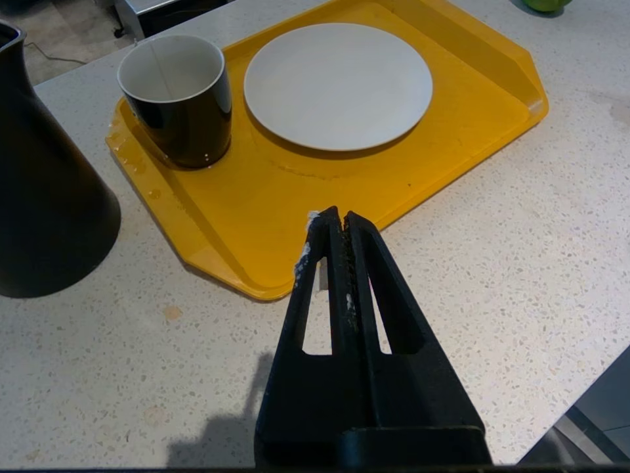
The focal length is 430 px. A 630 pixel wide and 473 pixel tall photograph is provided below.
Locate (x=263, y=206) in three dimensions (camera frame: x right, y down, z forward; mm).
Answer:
(-51, -29, 416)

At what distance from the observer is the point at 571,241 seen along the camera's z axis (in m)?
0.402

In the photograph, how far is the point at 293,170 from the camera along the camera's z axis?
0.441 m

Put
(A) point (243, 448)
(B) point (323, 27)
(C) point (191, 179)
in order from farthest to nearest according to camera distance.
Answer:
(B) point (323, 27), (C) point (191, 179), (A) point (243, 448)

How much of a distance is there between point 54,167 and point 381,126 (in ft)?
1.018

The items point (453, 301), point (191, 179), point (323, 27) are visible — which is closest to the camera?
point (453, 301)

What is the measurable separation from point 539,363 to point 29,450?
395mm

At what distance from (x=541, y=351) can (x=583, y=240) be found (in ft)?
0.407

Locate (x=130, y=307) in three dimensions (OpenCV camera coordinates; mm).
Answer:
(-160, 62, 364)

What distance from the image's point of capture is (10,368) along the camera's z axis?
33.7 cm

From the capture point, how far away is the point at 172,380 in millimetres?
332

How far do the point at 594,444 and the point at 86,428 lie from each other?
121.2cm

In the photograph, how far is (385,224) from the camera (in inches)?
15.61

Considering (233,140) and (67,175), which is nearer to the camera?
(67,175)

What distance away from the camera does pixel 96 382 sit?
1.087ft

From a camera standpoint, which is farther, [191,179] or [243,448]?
[191,179]

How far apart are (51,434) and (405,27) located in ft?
1.942

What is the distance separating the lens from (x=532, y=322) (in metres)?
0.360

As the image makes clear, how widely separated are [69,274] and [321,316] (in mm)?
222

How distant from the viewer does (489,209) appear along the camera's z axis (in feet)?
1.378

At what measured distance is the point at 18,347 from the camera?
0.346 meters

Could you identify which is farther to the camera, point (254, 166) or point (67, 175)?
point (254, 166)

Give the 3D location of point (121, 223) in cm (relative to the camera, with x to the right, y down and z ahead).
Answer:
(-18.7, -1.2, 40.7)
